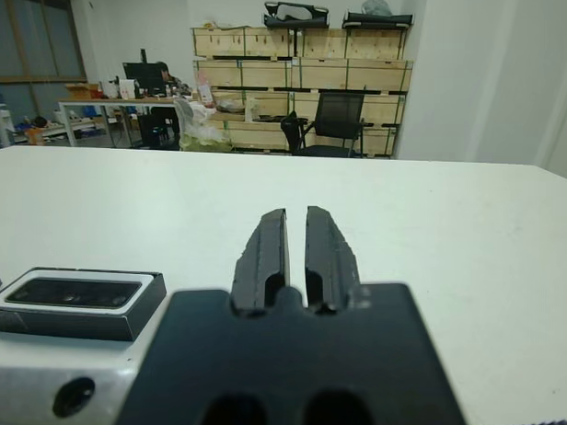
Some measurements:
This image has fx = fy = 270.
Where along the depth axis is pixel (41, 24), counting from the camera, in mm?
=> 4807 millimetres
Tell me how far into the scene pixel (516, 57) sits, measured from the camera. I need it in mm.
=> 2063 millimetres
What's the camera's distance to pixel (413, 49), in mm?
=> 2362 millimetres
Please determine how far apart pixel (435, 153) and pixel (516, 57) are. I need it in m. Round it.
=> 0.89 metres
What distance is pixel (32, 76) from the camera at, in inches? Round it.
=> 188 inches
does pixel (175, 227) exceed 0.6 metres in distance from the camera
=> no
